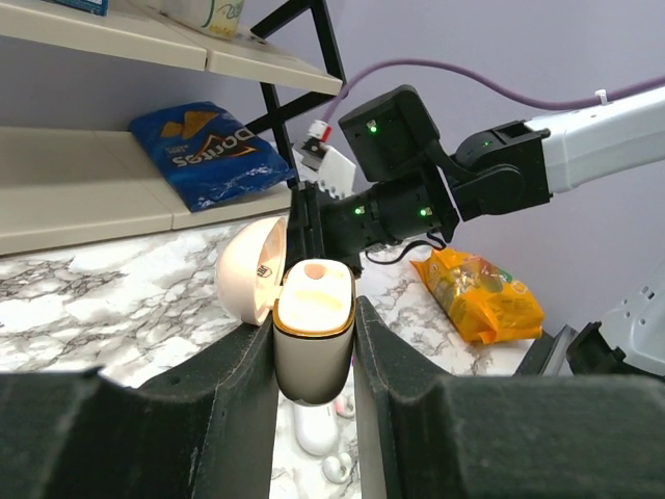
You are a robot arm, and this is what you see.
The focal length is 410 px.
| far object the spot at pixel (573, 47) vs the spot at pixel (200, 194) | The spot at pixel (573, 47). |
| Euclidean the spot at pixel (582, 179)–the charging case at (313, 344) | 31 centimetres. |
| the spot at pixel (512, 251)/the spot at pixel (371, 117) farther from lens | The spot at pixel (512, 251). |
